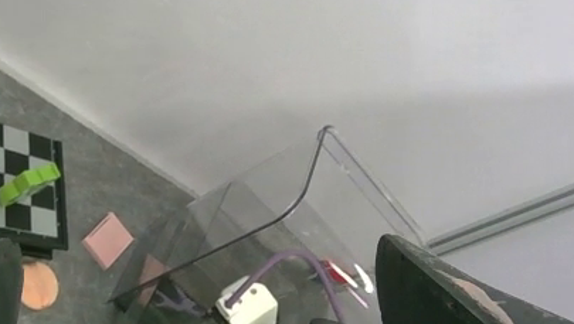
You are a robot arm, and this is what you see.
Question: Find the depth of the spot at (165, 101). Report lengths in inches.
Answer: 36.0 inches

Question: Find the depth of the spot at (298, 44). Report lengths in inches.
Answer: 33.5 inches

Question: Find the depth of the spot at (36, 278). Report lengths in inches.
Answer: 27.7 inches

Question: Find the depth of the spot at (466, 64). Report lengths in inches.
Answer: 34.9 inches

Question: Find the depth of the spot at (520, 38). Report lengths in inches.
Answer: 33.9 inches

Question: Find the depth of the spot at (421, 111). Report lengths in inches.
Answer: 37.4 inches

